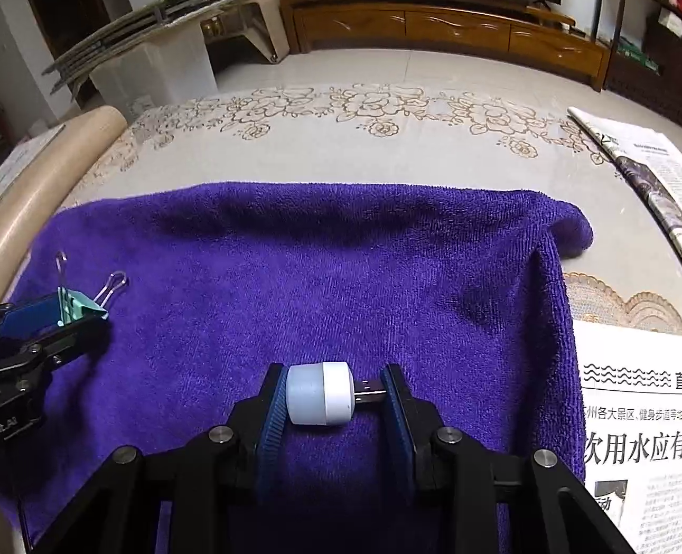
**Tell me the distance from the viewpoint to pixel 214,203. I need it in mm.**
~160 mm

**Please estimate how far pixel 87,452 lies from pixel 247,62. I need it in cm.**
~216 cm

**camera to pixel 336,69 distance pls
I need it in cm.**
~135 cm

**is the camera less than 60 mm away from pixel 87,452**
no

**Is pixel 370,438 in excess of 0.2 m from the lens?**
no

